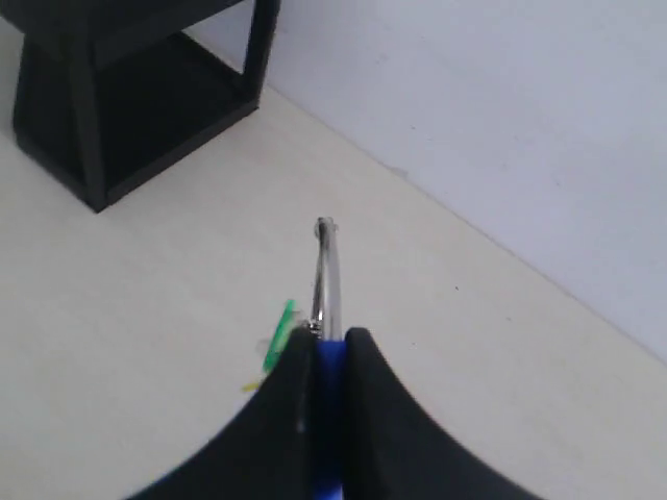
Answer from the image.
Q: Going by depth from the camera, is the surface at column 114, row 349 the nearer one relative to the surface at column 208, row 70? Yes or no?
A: Yes.
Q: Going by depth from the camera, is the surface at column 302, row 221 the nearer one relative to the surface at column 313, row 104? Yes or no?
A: Yes.
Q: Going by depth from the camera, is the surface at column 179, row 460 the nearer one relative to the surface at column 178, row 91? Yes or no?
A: Yes.
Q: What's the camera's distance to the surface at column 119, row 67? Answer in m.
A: 0.531 m.
